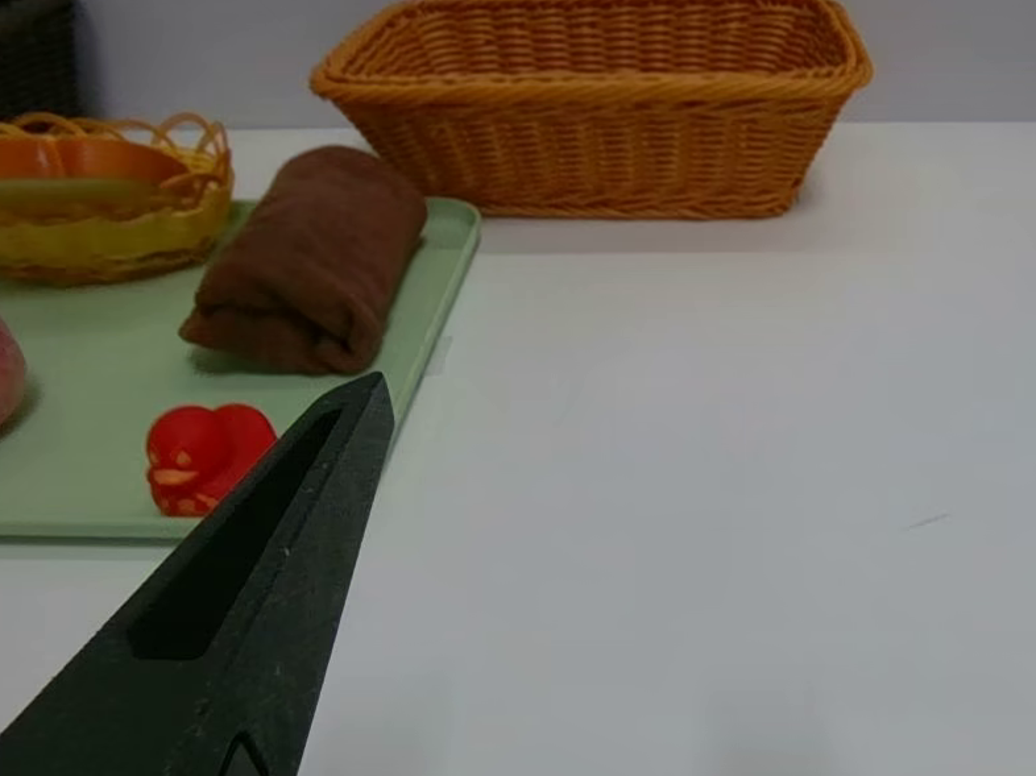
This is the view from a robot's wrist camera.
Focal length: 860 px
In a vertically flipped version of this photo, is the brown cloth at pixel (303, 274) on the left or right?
Left
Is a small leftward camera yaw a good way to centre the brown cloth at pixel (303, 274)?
Yes
